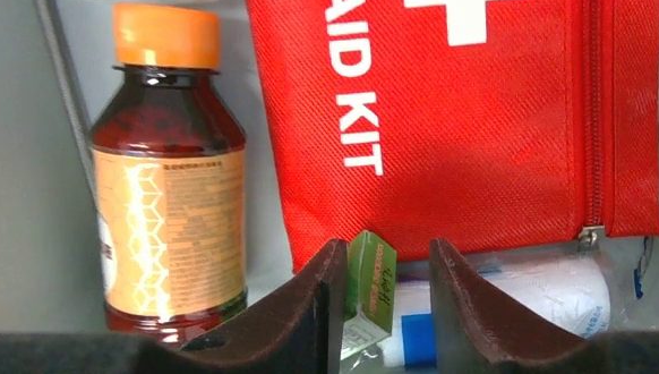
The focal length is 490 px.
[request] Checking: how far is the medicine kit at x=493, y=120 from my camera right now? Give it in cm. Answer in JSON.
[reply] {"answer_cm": 15.3}
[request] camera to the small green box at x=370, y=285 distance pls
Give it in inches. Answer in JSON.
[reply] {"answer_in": 5.9}
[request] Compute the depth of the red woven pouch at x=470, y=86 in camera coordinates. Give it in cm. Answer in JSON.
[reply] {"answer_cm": 15.2}
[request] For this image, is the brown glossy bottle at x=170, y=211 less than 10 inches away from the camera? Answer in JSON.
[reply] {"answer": true}
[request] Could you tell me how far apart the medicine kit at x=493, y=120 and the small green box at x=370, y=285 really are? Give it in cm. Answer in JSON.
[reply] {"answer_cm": 6.5}
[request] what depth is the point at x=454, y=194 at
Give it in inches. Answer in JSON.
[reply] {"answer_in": 6.3}
